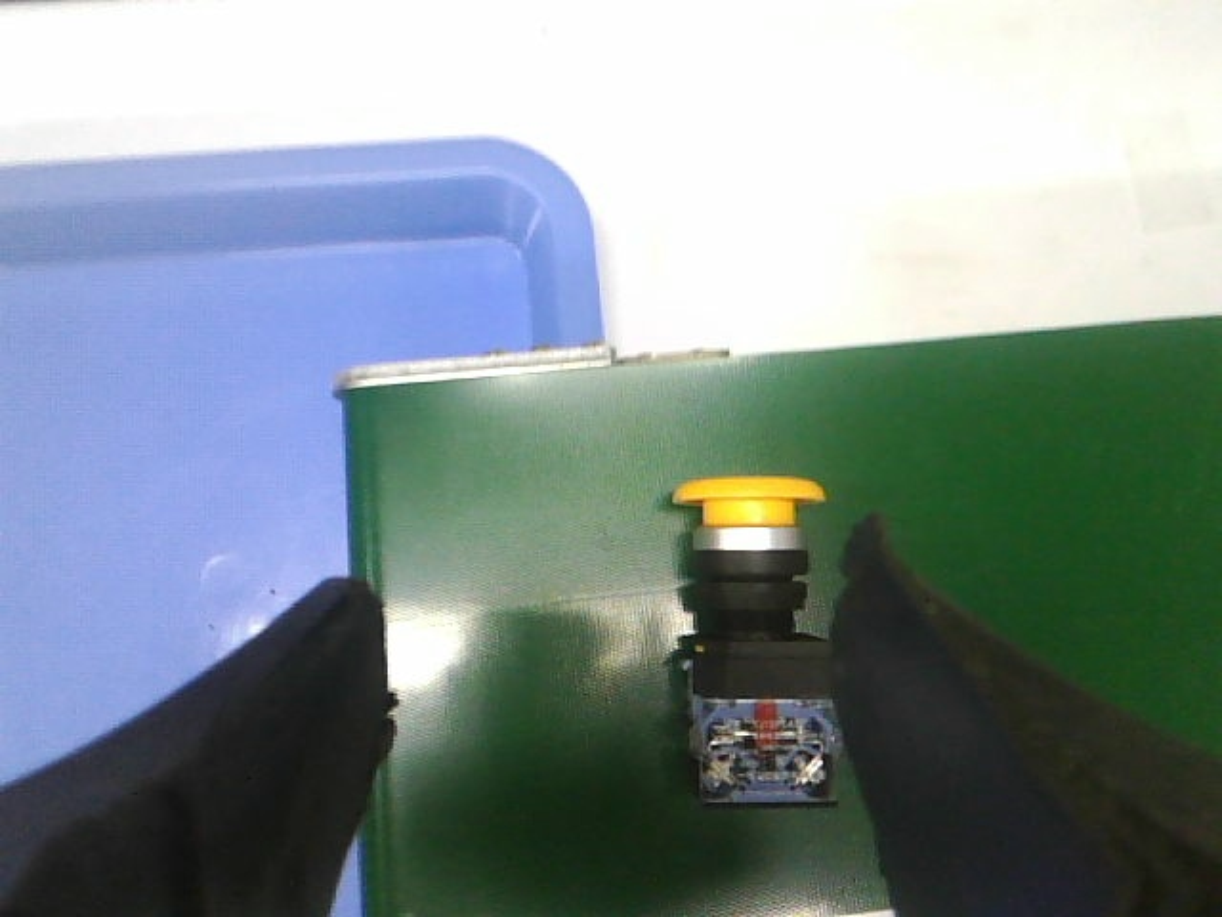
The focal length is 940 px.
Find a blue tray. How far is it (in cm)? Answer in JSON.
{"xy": [188, 297], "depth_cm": 32.8}
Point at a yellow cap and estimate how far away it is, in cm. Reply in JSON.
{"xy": [736, 501], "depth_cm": 23.3}
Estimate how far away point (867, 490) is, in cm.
25.2
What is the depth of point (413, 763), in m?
0.231
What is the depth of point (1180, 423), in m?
0.259
